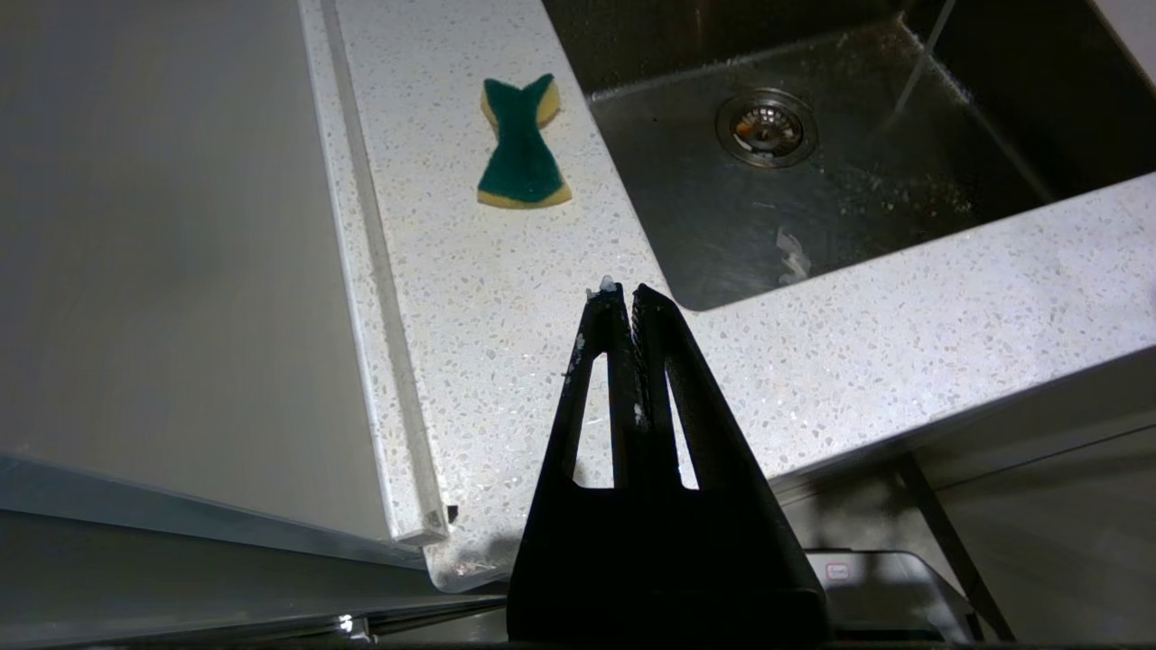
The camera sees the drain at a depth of 26.1 inches.
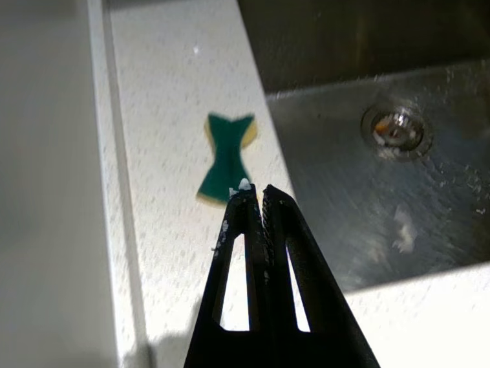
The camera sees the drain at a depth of 26.5 inches.
